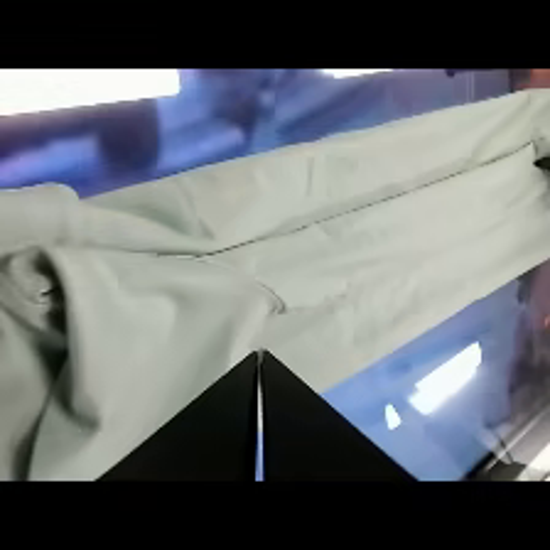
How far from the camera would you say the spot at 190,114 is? About 329 millimetres.
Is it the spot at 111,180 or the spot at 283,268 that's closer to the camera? The spot at 111,180.
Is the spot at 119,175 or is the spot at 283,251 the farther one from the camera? The spot at 283,251.
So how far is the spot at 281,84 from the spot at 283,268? About 116 millimetres.
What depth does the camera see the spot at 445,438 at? About 571 millimetres.
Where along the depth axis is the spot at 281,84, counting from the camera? About 371 millimetres.
